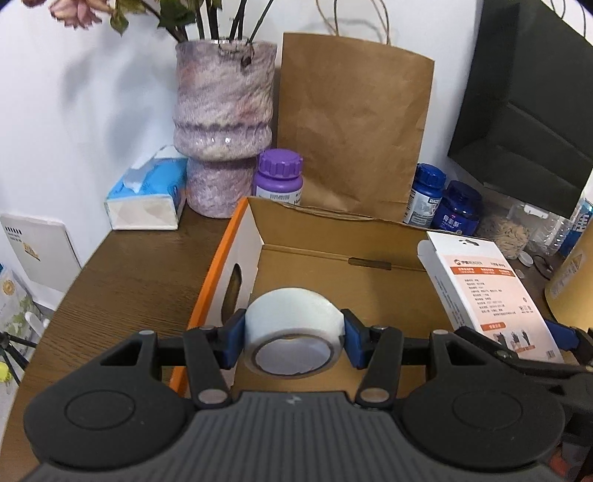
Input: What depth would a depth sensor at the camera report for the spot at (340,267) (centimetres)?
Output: 33 centimeters
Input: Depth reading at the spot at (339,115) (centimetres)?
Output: 32 centimeters
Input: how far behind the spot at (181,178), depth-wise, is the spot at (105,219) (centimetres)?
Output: 17 centimeters
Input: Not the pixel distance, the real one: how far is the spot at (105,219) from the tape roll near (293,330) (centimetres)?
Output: 62 centimeters
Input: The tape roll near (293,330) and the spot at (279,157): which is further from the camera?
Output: The spot at (279,157)
